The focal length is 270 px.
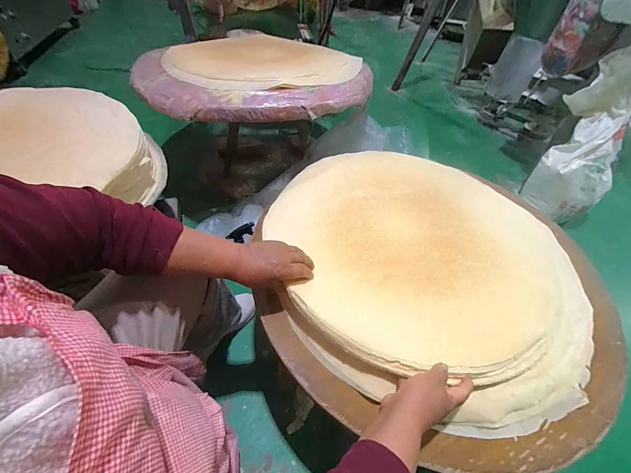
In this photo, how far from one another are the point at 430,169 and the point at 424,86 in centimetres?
163.6

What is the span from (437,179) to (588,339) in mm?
446

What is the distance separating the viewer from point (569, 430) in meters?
0.42

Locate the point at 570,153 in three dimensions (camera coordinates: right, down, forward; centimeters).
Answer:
(97.3, -31.6, 104.8)

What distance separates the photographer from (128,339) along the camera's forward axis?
1.353 feet

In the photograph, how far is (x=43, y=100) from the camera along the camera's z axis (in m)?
0.69

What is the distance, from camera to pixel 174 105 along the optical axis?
71.9 centimetres

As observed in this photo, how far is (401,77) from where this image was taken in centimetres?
196.2

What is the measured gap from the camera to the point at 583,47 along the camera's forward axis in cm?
99.1

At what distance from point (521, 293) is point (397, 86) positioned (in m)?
1.97

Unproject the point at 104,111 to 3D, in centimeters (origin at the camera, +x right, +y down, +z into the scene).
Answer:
(-51.1, -30.4, 66.2)

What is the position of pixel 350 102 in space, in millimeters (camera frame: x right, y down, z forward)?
(110, -421, 860)

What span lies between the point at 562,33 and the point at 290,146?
115.2 cm

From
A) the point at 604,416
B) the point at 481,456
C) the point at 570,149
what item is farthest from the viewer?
the point at 570,149

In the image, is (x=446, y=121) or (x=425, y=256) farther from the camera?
(x=446, y=121)

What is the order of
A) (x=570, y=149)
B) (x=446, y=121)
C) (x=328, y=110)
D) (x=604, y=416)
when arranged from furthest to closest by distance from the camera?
(x=446, y=121) > (x=570, y=149) > (x=328, y=110) > (x=604, y=416)

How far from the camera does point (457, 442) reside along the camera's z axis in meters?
0.41

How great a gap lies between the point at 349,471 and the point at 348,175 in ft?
1.96

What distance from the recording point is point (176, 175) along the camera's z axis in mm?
1205

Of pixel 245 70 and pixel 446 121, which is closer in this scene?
pixel 245 70

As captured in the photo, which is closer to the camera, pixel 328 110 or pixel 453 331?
pixel 453 331

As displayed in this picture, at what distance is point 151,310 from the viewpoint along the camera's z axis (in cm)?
42.5

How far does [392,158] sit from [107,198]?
0.68 meters
